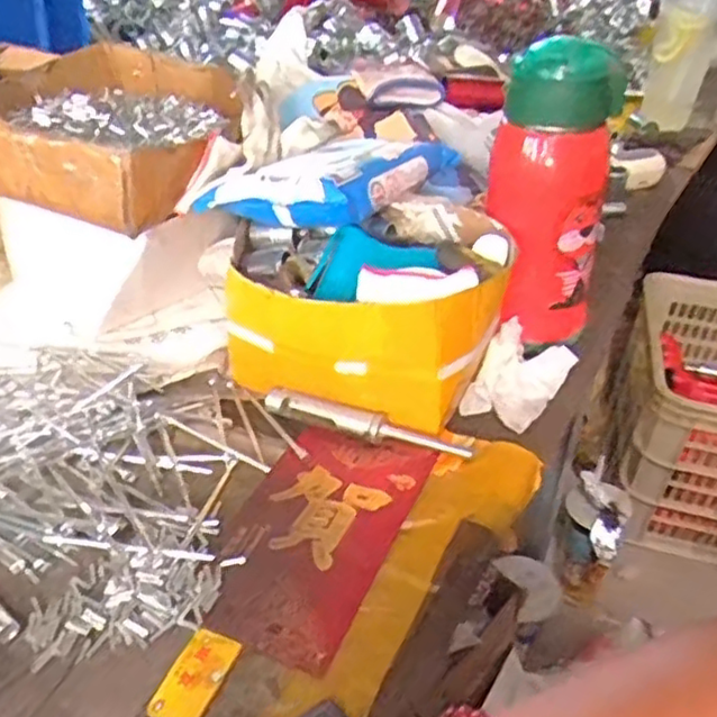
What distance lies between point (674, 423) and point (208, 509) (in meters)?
0.779

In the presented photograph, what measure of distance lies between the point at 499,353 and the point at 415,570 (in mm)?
173

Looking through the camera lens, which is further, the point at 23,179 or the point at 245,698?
the point at 23,179

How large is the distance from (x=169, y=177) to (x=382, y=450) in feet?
0.742

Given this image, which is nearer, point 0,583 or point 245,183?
point 0,583

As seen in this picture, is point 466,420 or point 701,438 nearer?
point 466,420

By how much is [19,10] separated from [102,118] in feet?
0.647

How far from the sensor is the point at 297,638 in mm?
360

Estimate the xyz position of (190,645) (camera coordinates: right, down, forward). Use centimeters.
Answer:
(-7.9, 13.6, 35.6)

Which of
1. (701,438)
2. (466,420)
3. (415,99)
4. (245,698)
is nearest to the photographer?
(245,698)

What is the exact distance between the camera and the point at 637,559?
1132mm

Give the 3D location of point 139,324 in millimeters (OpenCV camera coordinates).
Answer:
(-170, -27, 586)

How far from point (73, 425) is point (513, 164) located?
323 mm

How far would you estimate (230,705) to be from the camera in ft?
1.096

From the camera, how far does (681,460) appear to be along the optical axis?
41.22 inches

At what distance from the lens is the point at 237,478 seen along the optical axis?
446 mm

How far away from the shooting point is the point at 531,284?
1.722 feet

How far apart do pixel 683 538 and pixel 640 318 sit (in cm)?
36.3

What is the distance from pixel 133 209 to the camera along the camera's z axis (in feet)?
1.609

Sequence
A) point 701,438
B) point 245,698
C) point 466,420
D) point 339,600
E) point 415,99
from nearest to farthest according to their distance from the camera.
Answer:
point 245,698
point 339,600
point 466,420
point 415,99
point 701,438

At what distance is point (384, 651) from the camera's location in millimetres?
352

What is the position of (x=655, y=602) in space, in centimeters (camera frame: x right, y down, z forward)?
(42.3, 34.8, 107.4)

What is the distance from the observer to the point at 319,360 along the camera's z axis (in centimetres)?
46.2
